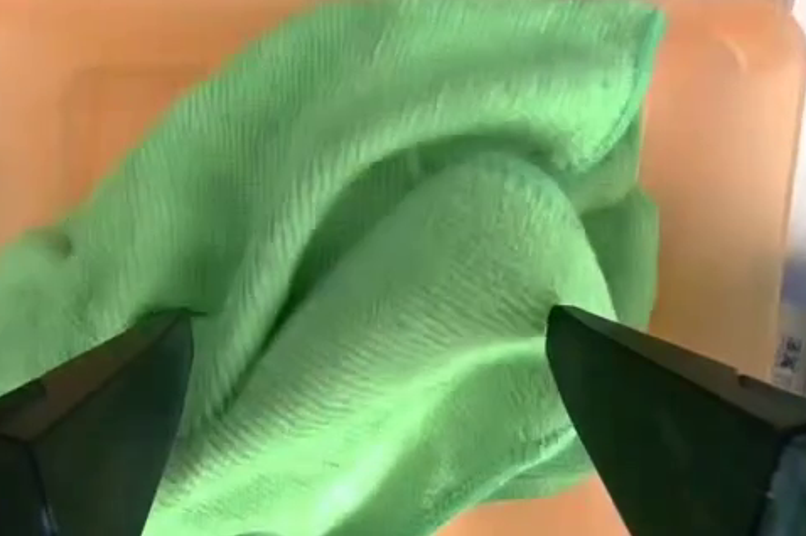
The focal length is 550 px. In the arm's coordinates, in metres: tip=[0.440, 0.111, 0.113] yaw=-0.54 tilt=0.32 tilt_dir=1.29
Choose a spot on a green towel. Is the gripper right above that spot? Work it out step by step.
Green towel: at (376, 196)
Where the gripper would land: (379, 332)
Offset right in the picture ~ -0.001 m
Offset up in the picture ~ 0.027 m
Picture right, in the arm's axes = (cos(yaw), sin(yaw)) = (cos(-0.54), sin(-0.54)) = (0.858, -0.514)
Picture up, in the arm's axes = (-sin(yaw), cos(yaw)) = (0.514, 0.858)
Move = offset right * picture right + offset up * picture up = -0.001 * (0.858, -0.514) + 0.027 * (0.514, 0.858) = (0.013, 0.024) m
New position = tip + move = (0.440, 0.111) + (0.013, 0.024) = (0.453, 0.135) m
Length of the move = sqrt(0.013**2 + 0.024**2) = 0.027 m
Lined up (within 0.02 m)? 0.027 >= 0.02, so no
